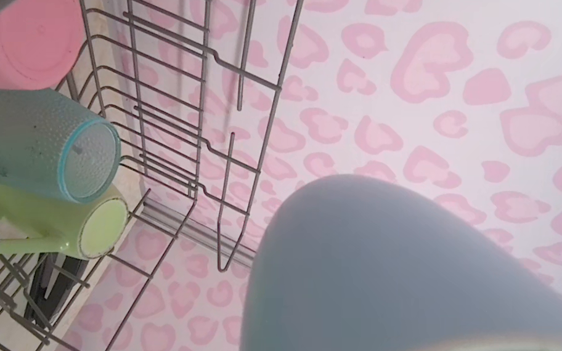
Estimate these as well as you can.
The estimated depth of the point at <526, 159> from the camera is 49.5 cm.
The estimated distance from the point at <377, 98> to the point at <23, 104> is 37.2 cm.
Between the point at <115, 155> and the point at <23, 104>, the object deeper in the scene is the point at <115, 155>.
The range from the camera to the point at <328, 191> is 12.8 cm.
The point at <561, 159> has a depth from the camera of 47.9 cm.
